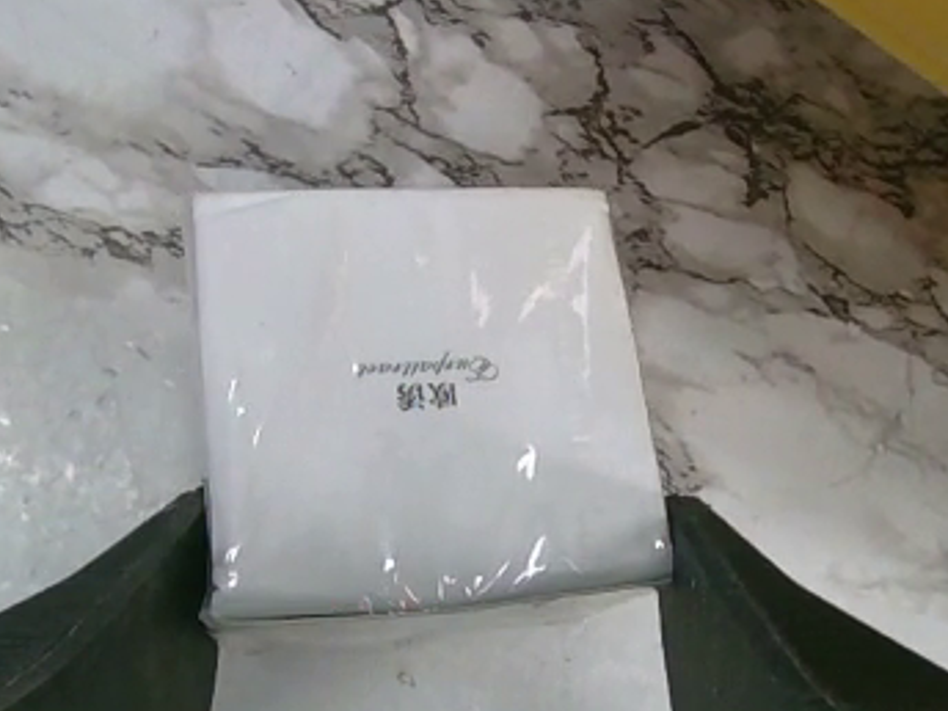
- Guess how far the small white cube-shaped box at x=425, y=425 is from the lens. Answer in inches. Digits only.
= 5.3
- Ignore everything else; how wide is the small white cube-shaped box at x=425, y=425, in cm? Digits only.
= 5.5
